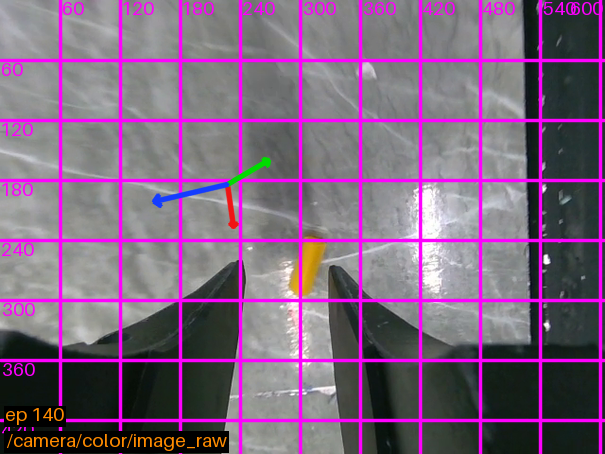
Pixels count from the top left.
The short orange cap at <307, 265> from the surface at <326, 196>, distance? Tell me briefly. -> approx 0.038 meters
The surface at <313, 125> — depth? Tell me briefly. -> I'd say 0.185 meters.
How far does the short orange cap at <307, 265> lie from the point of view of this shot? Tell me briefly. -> Roughly 0.196 meters from the viewpoint.
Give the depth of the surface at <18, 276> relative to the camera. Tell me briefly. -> Looks like 0.218 meters.
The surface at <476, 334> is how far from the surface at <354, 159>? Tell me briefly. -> Looks like 0.121 meters.
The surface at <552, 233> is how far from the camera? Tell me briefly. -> It's about 0.188 meters away.
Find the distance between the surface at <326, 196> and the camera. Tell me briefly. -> The depth is 0.193 meters.
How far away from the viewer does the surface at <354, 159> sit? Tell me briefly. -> Its depth is about 0.188 meters.
